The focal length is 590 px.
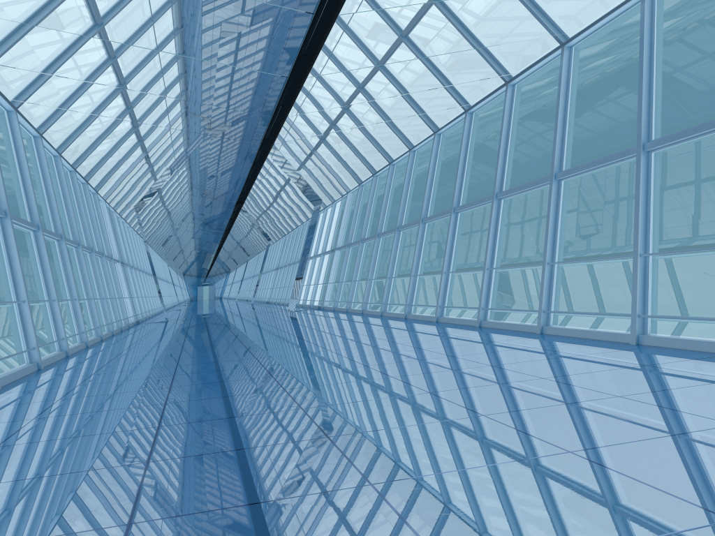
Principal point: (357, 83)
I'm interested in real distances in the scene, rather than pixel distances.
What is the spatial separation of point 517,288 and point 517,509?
34426 mm

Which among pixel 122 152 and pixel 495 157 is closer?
pixel 122 152

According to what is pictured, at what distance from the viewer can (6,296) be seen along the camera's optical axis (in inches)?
772

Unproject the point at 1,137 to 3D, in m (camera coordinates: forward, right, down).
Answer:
(26.42, -15.90, 2.38)

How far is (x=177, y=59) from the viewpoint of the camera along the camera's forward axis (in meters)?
7.89

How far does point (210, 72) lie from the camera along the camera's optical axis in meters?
8.19

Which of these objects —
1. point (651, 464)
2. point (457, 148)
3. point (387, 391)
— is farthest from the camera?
point (457, 148)

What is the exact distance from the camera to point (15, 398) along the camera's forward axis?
5875 mm

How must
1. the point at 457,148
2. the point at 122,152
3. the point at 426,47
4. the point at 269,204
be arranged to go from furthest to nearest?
1. the point at 457,148
2. the point at 269,204
3. the point at 122,152
4. the point at 426,47

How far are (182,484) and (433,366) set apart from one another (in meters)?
3.67

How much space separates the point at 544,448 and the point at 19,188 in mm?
25372

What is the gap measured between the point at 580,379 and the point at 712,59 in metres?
53.6

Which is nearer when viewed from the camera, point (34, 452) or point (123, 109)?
point (34, 452)

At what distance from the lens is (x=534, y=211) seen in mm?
37609

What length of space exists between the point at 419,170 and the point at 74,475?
33.4 meters

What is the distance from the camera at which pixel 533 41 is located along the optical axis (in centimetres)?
936

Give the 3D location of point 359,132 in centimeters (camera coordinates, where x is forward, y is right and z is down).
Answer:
(1279, 4, 105)

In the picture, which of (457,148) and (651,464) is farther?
(457,148)

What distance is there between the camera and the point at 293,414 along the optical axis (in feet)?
13.8

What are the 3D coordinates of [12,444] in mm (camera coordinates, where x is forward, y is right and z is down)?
(3914, -2282, 2387)

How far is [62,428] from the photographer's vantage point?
429cm

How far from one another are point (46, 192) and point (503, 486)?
12.7m

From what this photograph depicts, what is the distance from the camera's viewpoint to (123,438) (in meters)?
3.84
